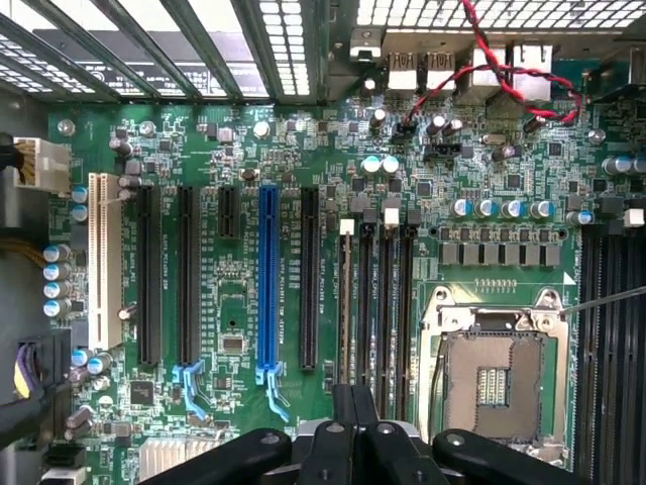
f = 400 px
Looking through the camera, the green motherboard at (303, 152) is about 20.4 cm away.
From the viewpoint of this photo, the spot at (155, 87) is 20.1 cm away.
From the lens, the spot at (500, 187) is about 20.4 cm away.
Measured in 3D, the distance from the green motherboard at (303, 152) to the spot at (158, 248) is 8.9 cm.
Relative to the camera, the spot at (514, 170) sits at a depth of 20.3 cm.
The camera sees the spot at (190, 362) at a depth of 20.0 cm.
